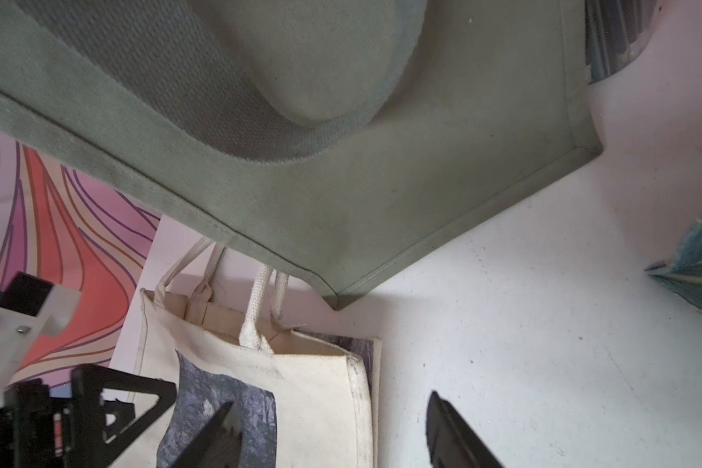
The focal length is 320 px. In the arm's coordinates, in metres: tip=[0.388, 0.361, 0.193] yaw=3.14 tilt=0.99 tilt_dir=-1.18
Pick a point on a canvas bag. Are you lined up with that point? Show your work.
Canvas bag: at (294, 382)
Where the gripper would land if lowered straight down: (460, 402)
Offset right in the picture ≈ -0.133 m
Offset up in the picture ≈ 0.012 m
Picture right, in the arm's axes = (cos(yaw), sin(yaw)) = (cos(3.14), sin(3.14)) = (-1.000, 0.002)
Picture up, in the arm's axes = (-sin(yaw), cos(yaw)) = (-0.002, -1.000)
Move = offset right * picture right + offset up * picture up = -0.133 * (-1.000, 0.002) + 0.012 * (-0.002, -1.000) = (0.133, -0.012) m
New position = tip + move = (0.388, 0.361) + (0.133, -0.012) = (0.521, 0.349) m
Distance to move = sqrt(0.133^2 + (-0.012)^2) = 0.134 m
Lined up (within 0.02 m)? 0.134 >= 0.02, so no
